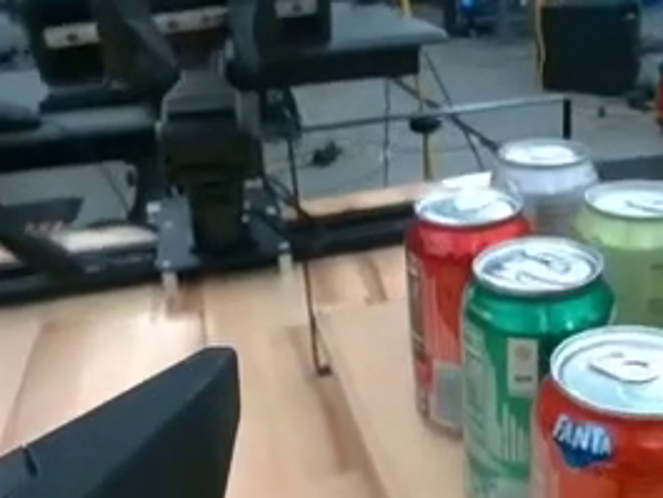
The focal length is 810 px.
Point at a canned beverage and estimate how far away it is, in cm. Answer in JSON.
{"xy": [469, 218], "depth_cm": 39.4}
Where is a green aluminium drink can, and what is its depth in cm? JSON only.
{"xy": [536, 301], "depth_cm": 31.6}
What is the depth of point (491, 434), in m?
0.340
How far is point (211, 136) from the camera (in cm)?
71.2
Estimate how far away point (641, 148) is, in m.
3.892
